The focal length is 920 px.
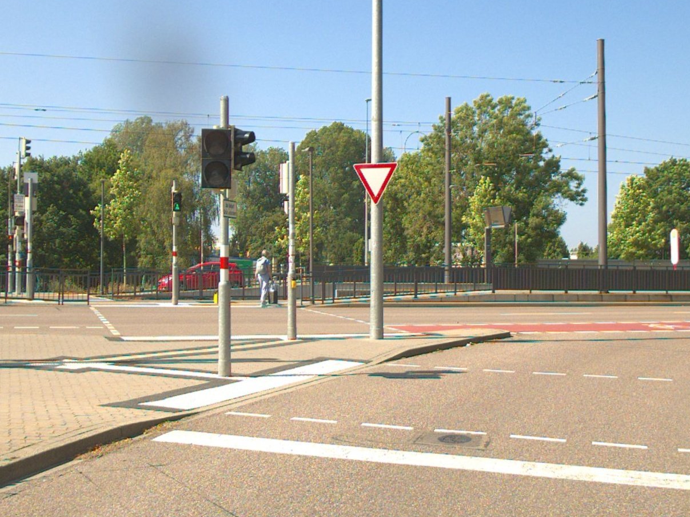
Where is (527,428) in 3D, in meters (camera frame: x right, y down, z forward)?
(1.70, 1.51, 8.62)

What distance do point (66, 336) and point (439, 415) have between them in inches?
359

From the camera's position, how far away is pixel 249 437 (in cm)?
789

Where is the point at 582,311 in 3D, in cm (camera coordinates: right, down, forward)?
(690, 146, 2687)

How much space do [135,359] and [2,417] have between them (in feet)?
18.6

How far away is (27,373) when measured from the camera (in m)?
11.9

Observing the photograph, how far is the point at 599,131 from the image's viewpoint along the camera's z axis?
32.9 m

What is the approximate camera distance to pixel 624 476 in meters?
6.82

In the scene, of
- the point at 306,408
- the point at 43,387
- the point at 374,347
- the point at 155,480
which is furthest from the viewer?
the point at 374,347

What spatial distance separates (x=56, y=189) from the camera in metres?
78.9

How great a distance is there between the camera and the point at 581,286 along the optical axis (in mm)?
31908

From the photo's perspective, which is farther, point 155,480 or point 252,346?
point 252,346

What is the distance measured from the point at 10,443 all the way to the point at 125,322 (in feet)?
44.3

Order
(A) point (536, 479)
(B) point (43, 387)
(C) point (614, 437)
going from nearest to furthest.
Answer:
(A) point (536, 479)
(C) point (614, 437)
(B) point (43, 387)

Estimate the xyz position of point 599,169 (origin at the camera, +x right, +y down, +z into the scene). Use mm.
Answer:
(9013, -3014, 32770)

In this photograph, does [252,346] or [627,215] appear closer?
[252,346]

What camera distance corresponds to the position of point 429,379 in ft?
39.7

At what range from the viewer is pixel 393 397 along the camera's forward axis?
33.9 ft

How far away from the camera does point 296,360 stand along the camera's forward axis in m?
14.0

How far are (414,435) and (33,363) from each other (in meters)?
7.00

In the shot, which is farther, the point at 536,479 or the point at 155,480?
the point at 536,479

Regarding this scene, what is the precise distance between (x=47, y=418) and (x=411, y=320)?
47.7 ft

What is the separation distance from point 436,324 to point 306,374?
9.33 m
